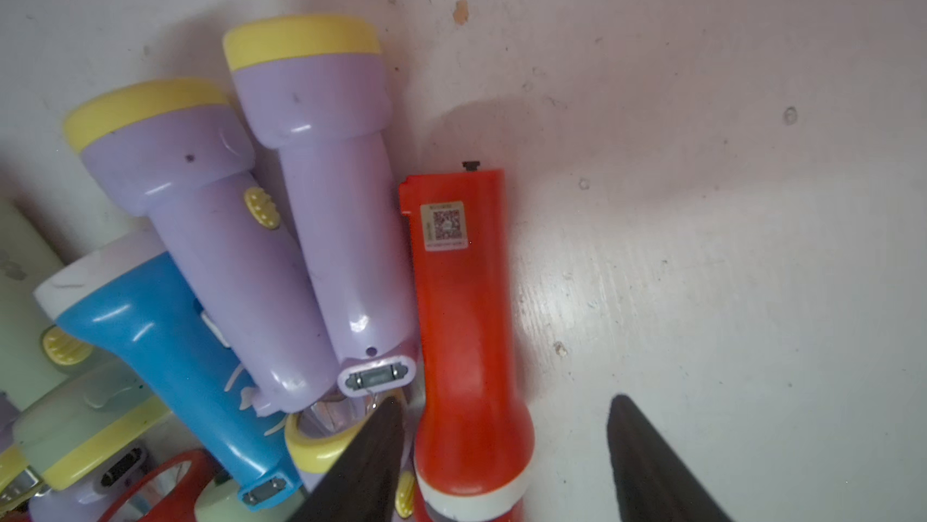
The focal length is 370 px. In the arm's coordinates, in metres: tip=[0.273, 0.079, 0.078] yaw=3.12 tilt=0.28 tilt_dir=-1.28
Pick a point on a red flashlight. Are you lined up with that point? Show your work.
Red flashlight: at (462, 313)
Spot straight below the gripper: (522, 302)
Error right in the image: about -0.019 m
Error up in the image: about 0.011 m (as if seen from straight overhead; perspective puts the point's pixel below the landing spot)
Image right, in the arm's axes = (cos(yaw), sin(yaw)) = (cos(3.12), sin(3.12)) = (-1.000, 0.022)
Image up, in the arm's axes = (-sin(yaw), cos(yaw)) = (-0.022, -1.000)
Move = error right * image right + error up * image up = -0.019 * (-1.000, 0.022) + 0.011 * (-0.022, -1.000) = (0.019, -0.011) m
Target = tip + move = (0.273, 0.079) + (0.019, -0.011) = (0.292, 0.068) m
Length of the move = sqrt(0.019^2 + (-0.011)^2) = 0.022 m
Lined up (within 0.02 m)? 0.022 >= 0.02, so no
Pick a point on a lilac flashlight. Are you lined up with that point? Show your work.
Lilac flashlight: at (338, 222)
Spot straight below the gripper: (522, 302)
Error right in the image: about -0.060 m
Error up in the image: about 0.040 m
Image right, in the arm's axes = (cos(yaw), sin(yaw)) = (cos(3.12), sin(3.12)) = (-1.000, 0.022)
Image up, in the arm's axes = (-sin(yaw), cos(yaw)) = (-0.022, -1.000)
Move = error right * image right + error up * image up = -0.060 * (-1.000, 0.022) + 0.040 * (-0.022, -1.000) = (0.059, -0.041) m
Target = tip + move = (0.273, 0.079) + (0.059, -0.041) = (0.332, 0.038) m
Length of the move = sqrt(0.059^2 + (-0.041)^2) = 0.072 m
Lined up (within 0.02 m)? 0.072 >= 0.02, so no
